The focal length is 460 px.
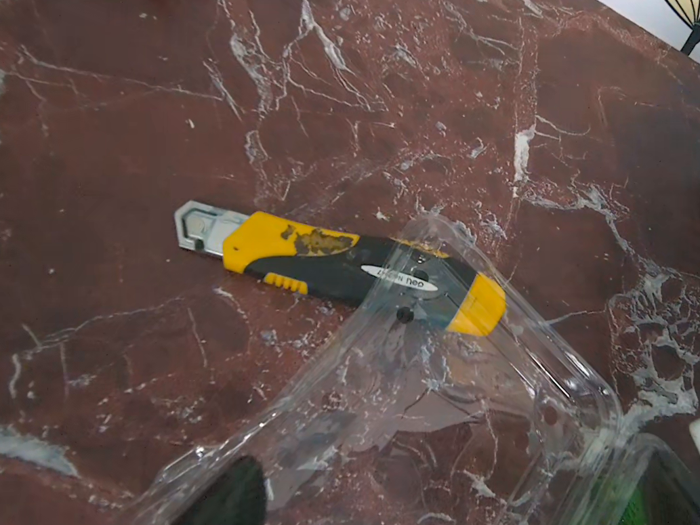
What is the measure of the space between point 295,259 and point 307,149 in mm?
64

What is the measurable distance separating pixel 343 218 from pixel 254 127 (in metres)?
0.063

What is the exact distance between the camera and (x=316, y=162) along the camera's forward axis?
0.810 ft

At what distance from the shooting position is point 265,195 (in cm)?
23.9

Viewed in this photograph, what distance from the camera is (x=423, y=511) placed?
22.0cm

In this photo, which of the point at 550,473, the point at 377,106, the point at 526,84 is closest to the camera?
the point at 550,473

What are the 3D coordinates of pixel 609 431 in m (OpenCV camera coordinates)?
(0.147, 0.091, 0.242)

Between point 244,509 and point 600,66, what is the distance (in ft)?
1.128

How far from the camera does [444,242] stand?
0.250 metres

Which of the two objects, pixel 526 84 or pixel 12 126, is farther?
pixel 526 84

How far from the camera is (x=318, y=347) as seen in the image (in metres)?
0.227

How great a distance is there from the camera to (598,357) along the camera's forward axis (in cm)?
25.1

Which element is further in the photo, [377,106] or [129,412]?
[377,106]

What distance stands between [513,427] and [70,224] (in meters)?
0.223

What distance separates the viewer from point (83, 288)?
218mm

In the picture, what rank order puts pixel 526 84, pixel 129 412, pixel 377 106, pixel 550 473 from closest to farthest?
pixel 129 412
pixel 550 473
pixel 377 106
pixel 526 84

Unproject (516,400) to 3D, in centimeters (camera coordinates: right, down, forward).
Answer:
(8.9, 6.9, 23.8)

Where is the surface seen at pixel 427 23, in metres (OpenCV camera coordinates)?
(0.050, -0.146, 0.281)

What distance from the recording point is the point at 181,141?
238mm

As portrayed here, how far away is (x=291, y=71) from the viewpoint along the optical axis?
10.07 inches

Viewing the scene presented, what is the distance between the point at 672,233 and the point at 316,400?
0.258 m

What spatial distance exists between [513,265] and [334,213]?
0.106 meters
